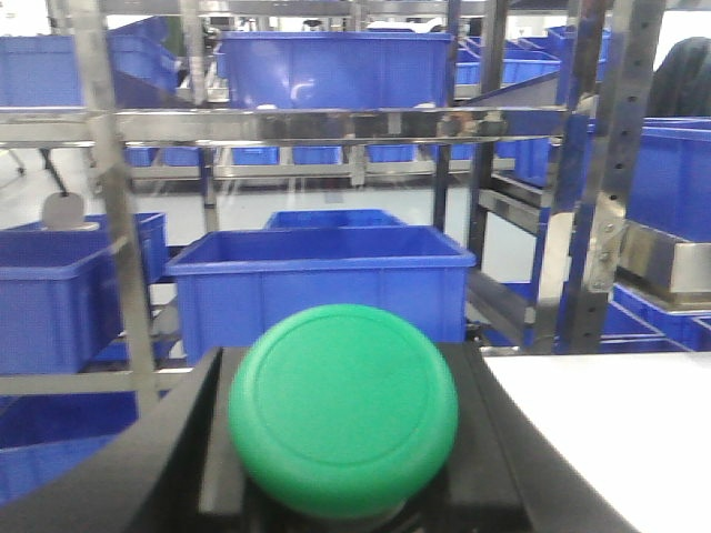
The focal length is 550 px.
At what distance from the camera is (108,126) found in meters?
0.732

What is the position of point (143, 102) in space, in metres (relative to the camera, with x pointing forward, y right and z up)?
(0.884, -0.315, 0.223)

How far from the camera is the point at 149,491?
68 millimetres

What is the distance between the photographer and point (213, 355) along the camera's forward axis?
0.370ft

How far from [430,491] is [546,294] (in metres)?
0.829

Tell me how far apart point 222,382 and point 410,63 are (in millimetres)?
1091

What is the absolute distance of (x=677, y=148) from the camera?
84.9cm

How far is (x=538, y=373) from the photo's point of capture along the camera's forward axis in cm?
77.8

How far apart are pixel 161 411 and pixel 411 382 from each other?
41mm

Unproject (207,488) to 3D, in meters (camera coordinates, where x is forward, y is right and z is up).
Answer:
(0.083, -0.020, -0.037)

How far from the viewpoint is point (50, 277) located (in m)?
0.789

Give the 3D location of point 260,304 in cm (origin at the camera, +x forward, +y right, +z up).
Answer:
(83.1, -12.2, -9.5)

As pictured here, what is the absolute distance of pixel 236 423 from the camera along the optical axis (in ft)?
0.269

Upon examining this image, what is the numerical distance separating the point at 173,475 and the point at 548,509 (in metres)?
0.051

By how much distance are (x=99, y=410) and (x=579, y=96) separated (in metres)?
1.232

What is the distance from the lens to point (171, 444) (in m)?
0.080

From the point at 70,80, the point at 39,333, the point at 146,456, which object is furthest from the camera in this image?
the point at 70,80

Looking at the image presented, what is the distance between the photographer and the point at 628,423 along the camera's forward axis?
679 mm

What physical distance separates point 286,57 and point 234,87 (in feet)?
0.390

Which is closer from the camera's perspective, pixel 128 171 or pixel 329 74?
pixel 128 171

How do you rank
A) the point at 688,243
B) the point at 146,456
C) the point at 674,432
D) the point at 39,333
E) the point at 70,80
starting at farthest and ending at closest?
the point at 70,80, the point at 39,333, the point at 688,243, the point at 674,432, the point at 146,456

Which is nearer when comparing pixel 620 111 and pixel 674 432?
pixel 674 432

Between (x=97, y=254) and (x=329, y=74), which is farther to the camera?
(x=329, y=74)
